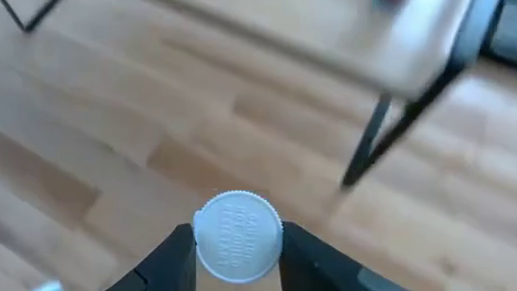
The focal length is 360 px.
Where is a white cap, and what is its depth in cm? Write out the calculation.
Location: (237, 222)
Opposite edges: (237, 191), (237, 282)
Span in the image = 282 - 191 = 91 px
Real span ~ 2.5 cm
Depth = focal length * real span / span in the image = 360 * 2.5 / 91 = 9.9 cm
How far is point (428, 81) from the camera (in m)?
0.193
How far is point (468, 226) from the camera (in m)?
0.312
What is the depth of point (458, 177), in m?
0.329
